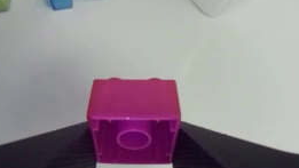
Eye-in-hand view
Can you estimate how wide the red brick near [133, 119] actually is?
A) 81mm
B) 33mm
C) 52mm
B
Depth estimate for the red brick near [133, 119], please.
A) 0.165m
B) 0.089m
B
